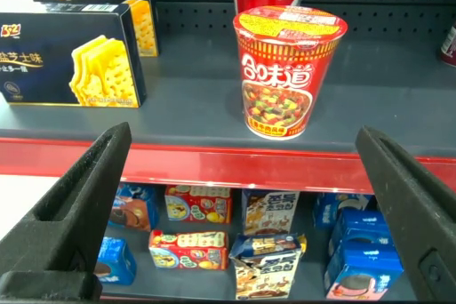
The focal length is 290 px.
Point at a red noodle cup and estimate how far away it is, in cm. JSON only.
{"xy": [290, 71], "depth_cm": 23.5}
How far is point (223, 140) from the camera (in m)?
0.286
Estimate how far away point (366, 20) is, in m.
0.473
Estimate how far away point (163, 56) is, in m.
0.427
